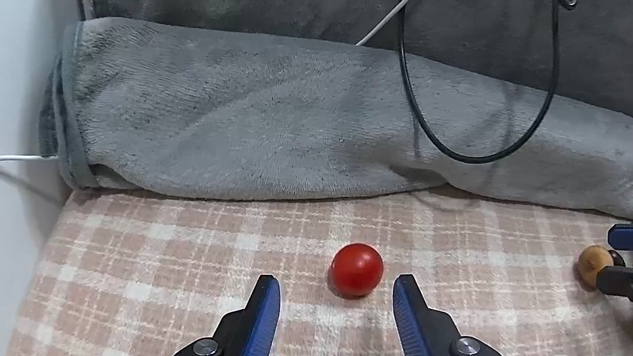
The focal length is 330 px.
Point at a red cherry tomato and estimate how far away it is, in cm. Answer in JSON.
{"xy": [355, 269], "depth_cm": 14.8}
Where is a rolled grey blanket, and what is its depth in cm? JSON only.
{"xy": [290, 120], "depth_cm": 17.8}
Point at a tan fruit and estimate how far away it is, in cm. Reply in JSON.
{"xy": [593, 262], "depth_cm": 16.6}
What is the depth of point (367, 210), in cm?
19.4
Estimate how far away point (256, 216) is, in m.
0.181
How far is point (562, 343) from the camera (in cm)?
14.9
